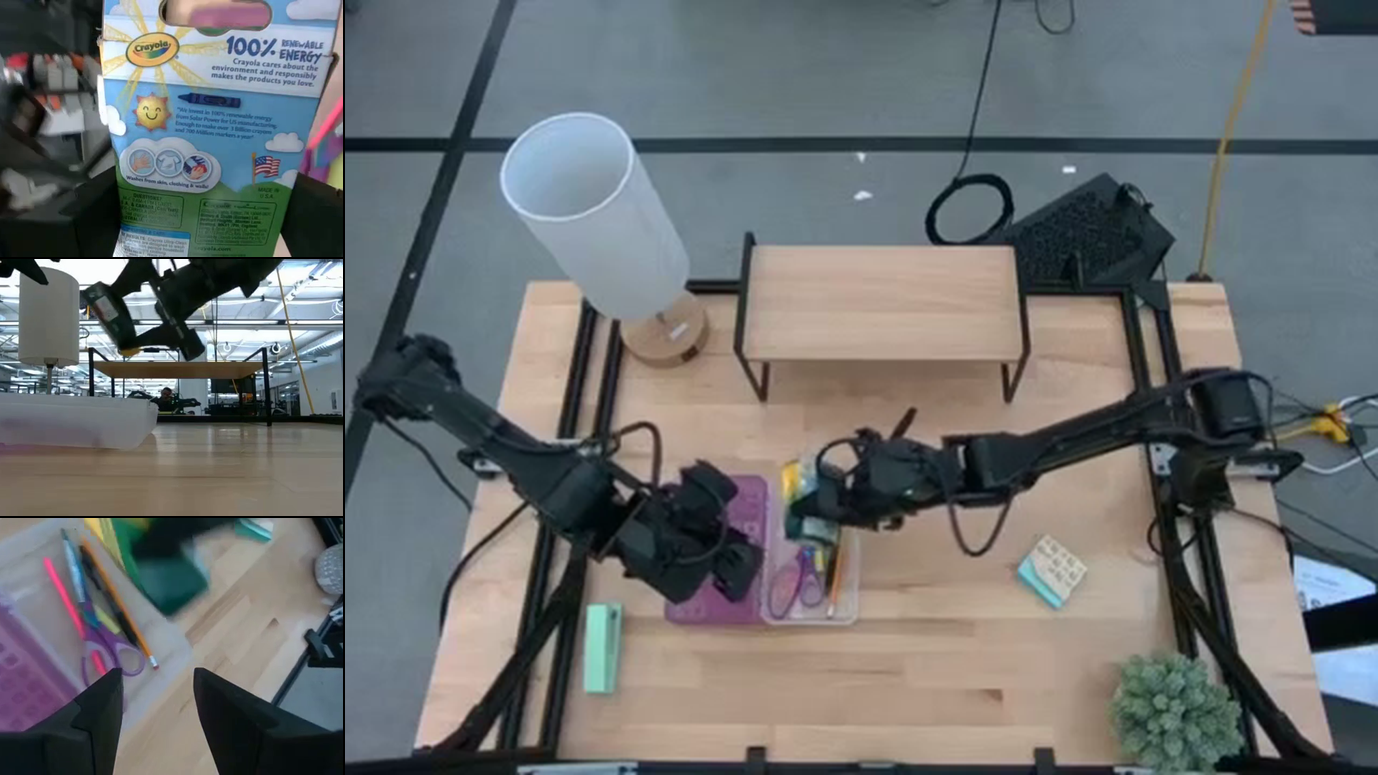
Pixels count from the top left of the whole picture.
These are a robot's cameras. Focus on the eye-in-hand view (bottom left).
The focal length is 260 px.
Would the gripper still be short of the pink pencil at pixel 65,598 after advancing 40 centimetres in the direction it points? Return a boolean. False
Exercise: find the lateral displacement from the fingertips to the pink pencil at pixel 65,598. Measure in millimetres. Left: 87 millimetres
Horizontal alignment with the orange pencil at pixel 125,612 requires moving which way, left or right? Left
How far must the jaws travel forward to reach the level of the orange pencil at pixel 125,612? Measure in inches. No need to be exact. 8 inches
